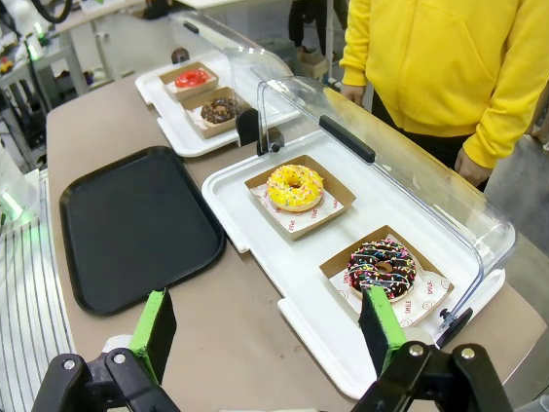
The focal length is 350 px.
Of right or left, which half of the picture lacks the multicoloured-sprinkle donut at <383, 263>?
left

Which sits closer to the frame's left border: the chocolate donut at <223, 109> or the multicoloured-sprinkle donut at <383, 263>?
the chocolate donut

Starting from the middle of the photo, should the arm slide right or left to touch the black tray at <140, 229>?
left

